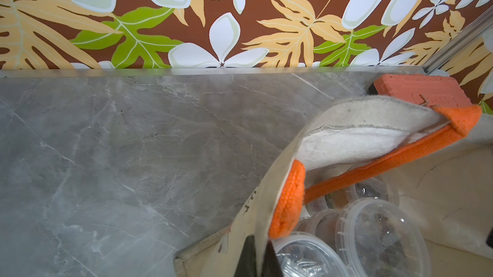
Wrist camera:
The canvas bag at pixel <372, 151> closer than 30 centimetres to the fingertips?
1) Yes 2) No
1
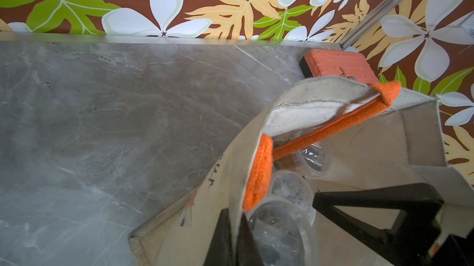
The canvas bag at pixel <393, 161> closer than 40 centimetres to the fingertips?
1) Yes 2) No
1
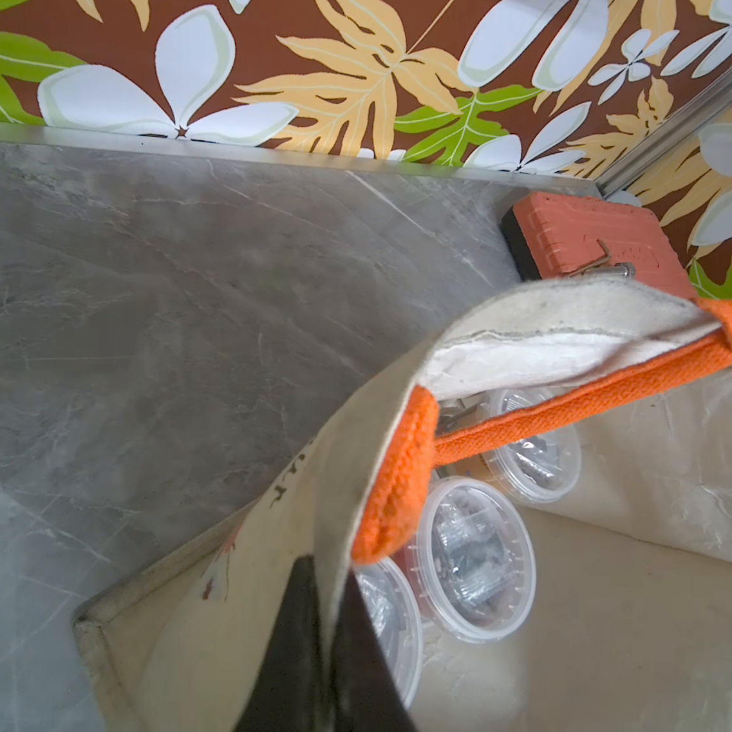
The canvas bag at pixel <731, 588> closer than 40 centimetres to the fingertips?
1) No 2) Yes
2
